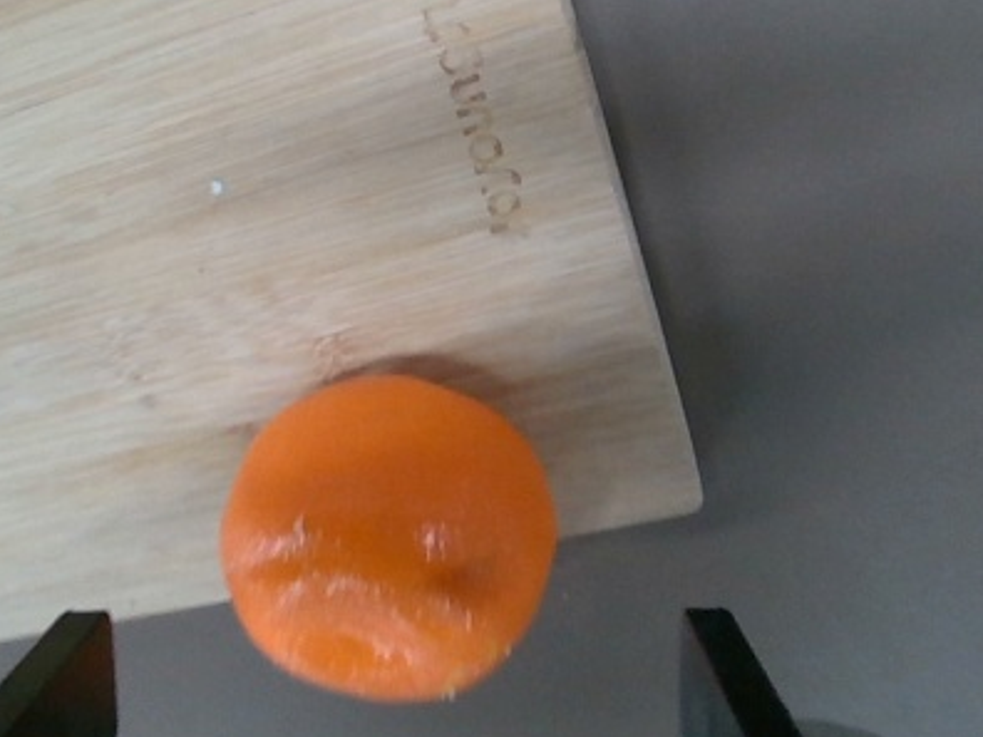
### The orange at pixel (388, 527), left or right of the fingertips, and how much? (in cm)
left by 0.4 centimetres

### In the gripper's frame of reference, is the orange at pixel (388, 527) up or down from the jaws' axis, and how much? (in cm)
up by 0.6 centimetres

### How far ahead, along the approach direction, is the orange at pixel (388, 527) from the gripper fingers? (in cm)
around 3.2 centimetres

